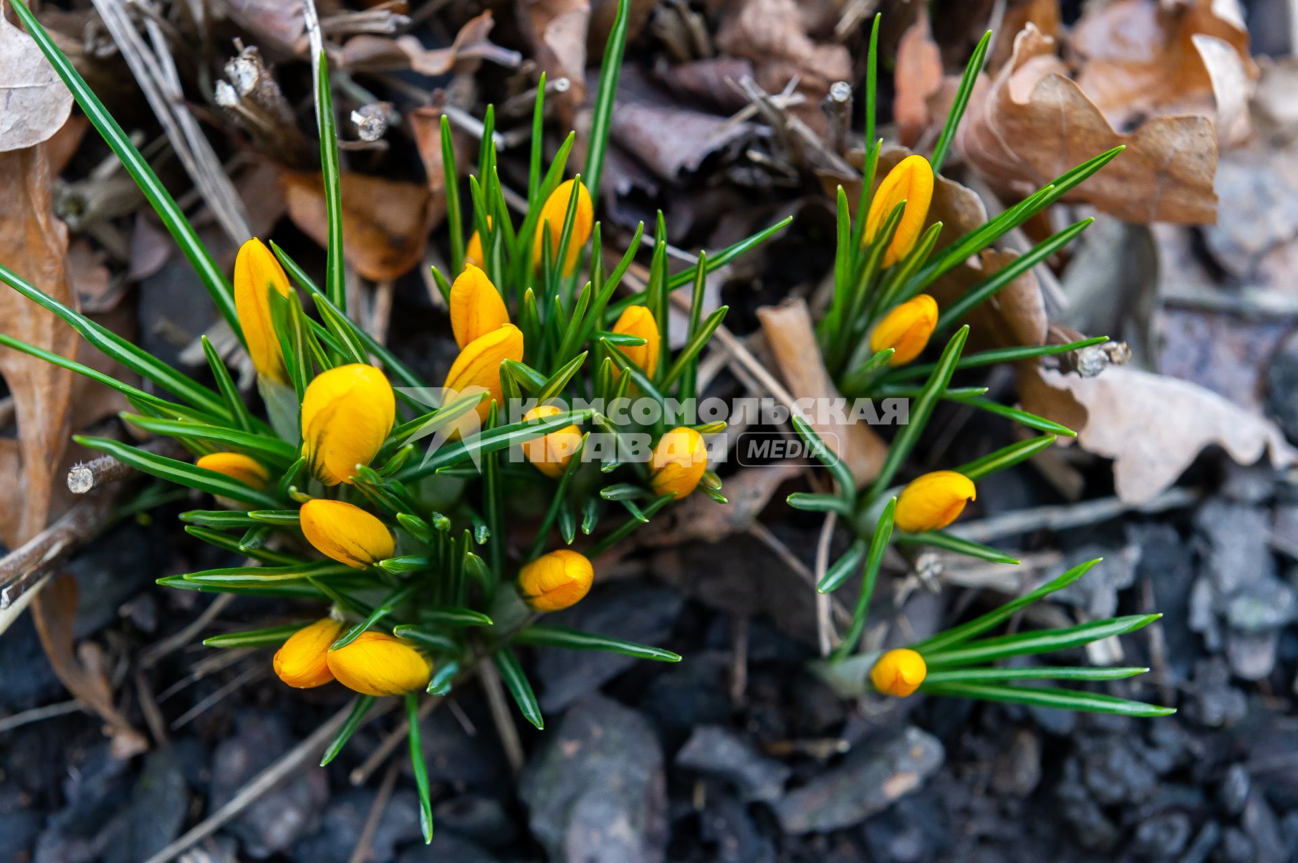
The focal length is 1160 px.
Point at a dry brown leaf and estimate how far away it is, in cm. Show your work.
Location: (1073, 134)
Edge pixels: (970, 100), (1214, 194)
Size in pixels = sqrt((1214 - 970)^2 + (194 - 100)^2) = 261 px
Real size ≈ 6.6 cm
Depth = focal length * real size / size in pixels = 1160 * 6.6 / 261 = 29.3 cm
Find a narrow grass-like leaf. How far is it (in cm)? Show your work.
Location: (1050, 700)
Edge pixels: (921, 686), (1175, 710)
Size in pixels = sqrt((1175 - 921)^2 + (710 - 686)^2) = 255 px
Real size ≈ 5.9 cm
Depth = focal length * real size / size in pixels = 1160 * 5.9 / 255 = 26.8 cm
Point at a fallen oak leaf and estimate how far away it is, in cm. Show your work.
Location: (1149, 423)
Edge pixels: (1022, 397), (1297, 457)
Size in pixels = sqrt((1297 - 1022)^2 + (457 - 397)^2) = 281 px
Real size ≈ 7.8 cm
Depth = focal length * real size / size in pixels = 1160 * 7.8 / 281 = 32.2 cm
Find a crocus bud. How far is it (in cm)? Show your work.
Location: (259, 307)
Edge pixels: (252, 238), (268, 376)
Size in pixels = sqrt((268 - 252)^2 + (376 - 238)^2) = 139 px
Real size ≈ 2.8 cm
Depth = focal length * real size / size in pixels = 1160 * 2.8 / 139 = 23.4 cm
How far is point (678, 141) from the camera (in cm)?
30.6
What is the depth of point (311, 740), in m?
0.300
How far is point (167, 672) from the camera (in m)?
0.316
